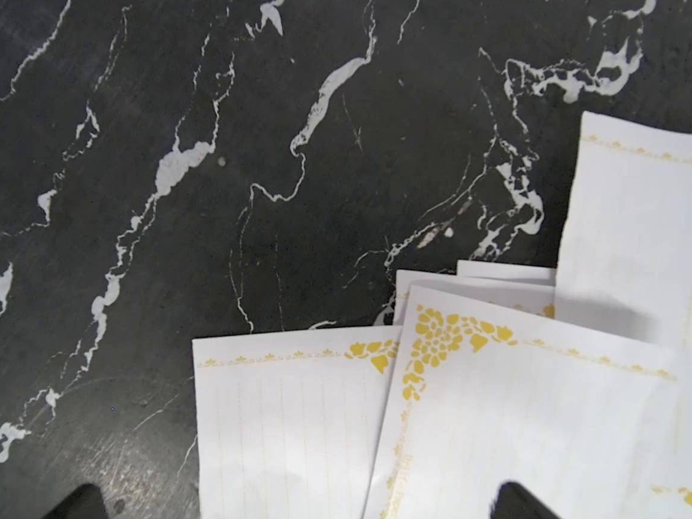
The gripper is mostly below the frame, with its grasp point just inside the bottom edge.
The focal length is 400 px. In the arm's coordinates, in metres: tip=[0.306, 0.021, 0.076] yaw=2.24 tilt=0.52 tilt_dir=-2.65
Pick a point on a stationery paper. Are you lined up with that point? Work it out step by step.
Stationery paper: at (291, 392)
Going straight down, the gripper lands at: (284, 422)
Error right in the picture ≈ 0.003 m
Error up in the picture ≈ 0.010 m
Picture right, in the arm's axes = (cos(yaw), sin(yaw)) = (cos(2.24), sin(2.24)) = (-0.620, 0.784)
Picture up, in the arm's axes = (-sin(yaw), cos(yaw)) = (-0.784, -0.620)
Move = error right * picture right + error up * picture up = 0.003 * (-0.620, 0.784) + 0.010 * (-0.784, -0.620) = (-0.010, -0.004) m
Target = tip + move = (0.306, 0.021) + (-0.010, -0.004) = (0.296, 0.017) m
Distance to move = sqrt((-0.010)^2 + (-0.004)^2) = 0.011 m
Lined up (within 0.02 m)? 0.011 < 0.02, so yes
